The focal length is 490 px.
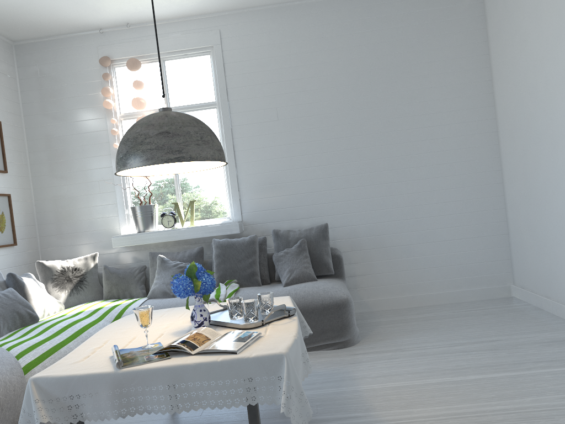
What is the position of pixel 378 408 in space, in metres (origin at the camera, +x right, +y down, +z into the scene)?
(0.60, 1.17, 3.06)

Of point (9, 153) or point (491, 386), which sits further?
point (9, 153)

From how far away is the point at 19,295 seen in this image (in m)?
4.32

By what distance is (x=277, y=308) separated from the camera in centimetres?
258

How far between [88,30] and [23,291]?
3208 millimetres

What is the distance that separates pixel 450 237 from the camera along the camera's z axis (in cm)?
568

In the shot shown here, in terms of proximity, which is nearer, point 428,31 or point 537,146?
point 537,146

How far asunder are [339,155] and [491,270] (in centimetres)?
220

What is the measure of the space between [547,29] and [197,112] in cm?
372

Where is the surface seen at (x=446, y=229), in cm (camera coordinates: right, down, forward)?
(191, 11, 568)

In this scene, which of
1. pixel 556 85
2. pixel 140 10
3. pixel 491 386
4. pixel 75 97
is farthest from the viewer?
pixel 75 97

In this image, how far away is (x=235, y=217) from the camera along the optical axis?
19.1ft

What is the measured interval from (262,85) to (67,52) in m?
2.39

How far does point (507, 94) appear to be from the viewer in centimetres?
521

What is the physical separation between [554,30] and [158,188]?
4387 millimetres

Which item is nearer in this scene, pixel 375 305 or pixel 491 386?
pixel 491 386

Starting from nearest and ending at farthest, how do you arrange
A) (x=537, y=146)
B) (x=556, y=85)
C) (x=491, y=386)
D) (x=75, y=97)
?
(x=491, y=386) → (x=556, y=85) → (x=537, y=146) → (x=75, y=97)

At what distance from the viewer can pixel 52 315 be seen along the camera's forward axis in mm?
4766

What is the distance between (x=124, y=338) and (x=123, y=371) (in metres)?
0.64

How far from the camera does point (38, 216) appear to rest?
5959mm

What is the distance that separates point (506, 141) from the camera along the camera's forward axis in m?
5.39

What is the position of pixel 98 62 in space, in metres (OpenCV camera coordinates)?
(-2.20, -1.89, 5.86)

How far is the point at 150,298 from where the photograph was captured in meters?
5.05
